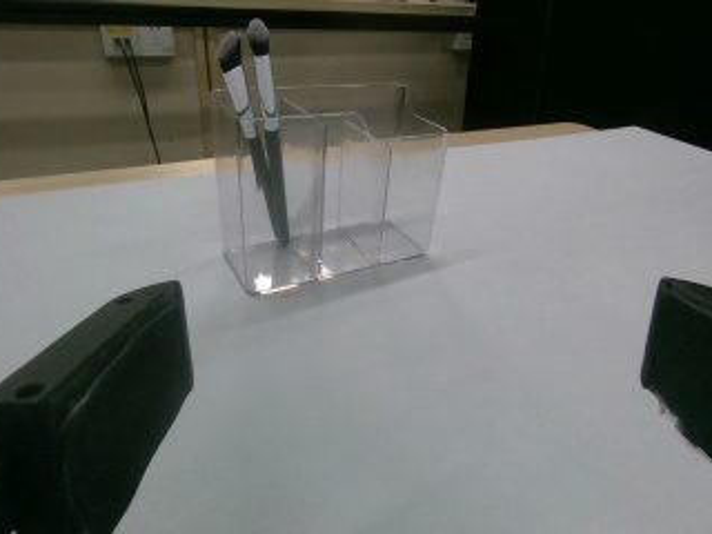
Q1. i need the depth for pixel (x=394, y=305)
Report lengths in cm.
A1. 27.9 cm

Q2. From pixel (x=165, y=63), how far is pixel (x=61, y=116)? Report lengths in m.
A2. 0.305 m

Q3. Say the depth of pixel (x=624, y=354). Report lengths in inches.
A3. 10.0 in

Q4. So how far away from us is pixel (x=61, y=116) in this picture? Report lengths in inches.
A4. 50.0 in

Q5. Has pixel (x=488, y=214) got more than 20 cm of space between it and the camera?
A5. Yep

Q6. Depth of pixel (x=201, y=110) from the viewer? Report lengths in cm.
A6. 144.8 cm

